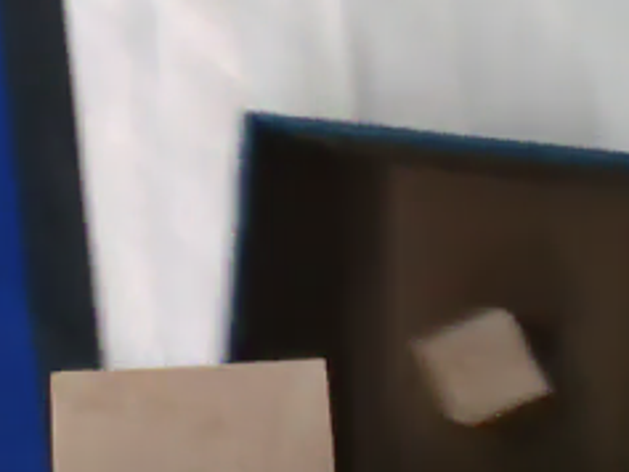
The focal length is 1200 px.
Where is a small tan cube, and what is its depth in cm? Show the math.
Location: (479, 356)
Edges: (460, 321), (502, 413)
Size in pixels = sqrt((502 - 460)^2 + (413 - 321)^2) = 101 px
Actual size ≈ 3.3 cm
Depth = focal length * actual size / size in pixels = 1200 * 3.3 / 101 = 39.2 cm
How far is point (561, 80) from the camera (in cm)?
43.7
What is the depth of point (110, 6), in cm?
43.9
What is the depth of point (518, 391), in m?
0.400
